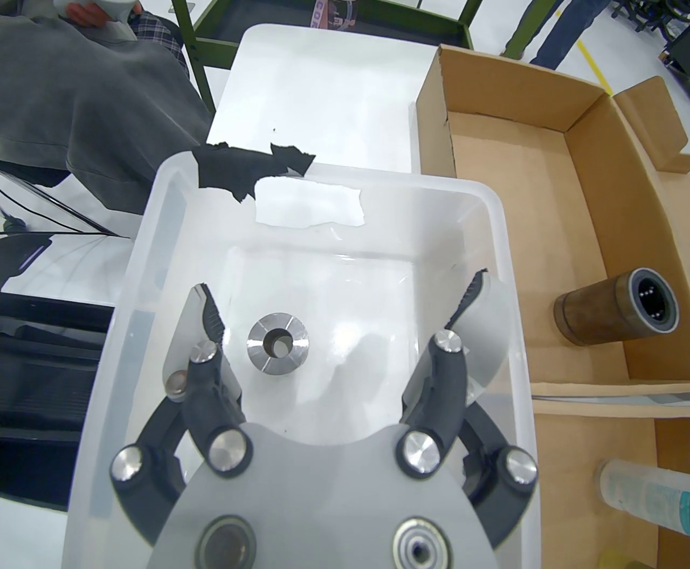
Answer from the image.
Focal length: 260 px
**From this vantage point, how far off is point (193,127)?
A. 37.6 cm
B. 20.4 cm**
A

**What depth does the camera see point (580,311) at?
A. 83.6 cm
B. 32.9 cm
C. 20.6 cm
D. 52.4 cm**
C

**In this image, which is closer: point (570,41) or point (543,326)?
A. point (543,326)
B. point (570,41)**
A

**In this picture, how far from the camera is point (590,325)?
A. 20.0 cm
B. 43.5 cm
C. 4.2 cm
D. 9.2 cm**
A

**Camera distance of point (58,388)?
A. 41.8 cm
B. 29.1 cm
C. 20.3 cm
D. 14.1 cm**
A

